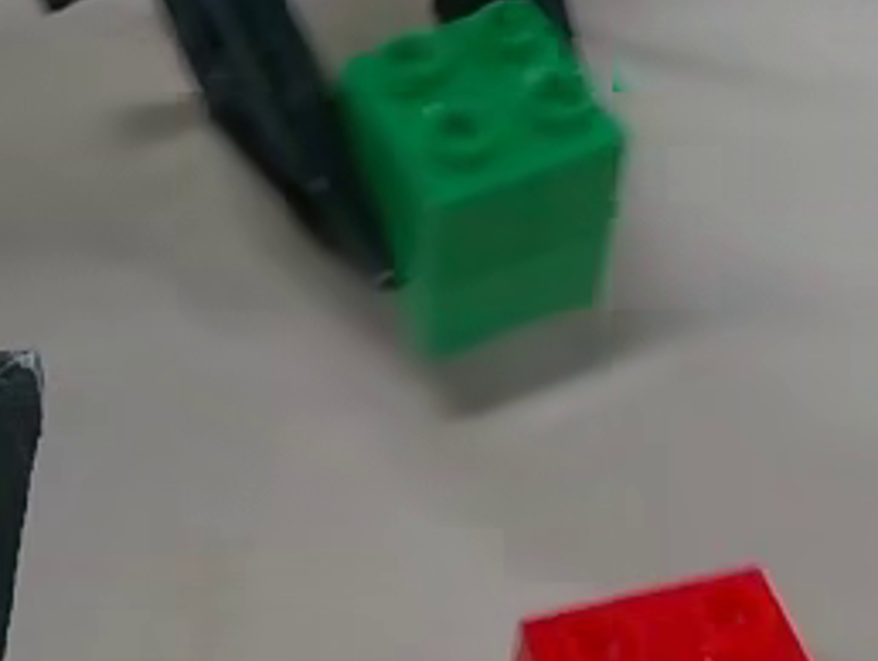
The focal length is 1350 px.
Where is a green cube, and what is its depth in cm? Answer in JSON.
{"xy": [488, 151], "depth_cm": 18.8}
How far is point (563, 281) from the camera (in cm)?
21.3
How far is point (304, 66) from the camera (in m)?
0.21
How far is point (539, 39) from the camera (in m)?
0.20
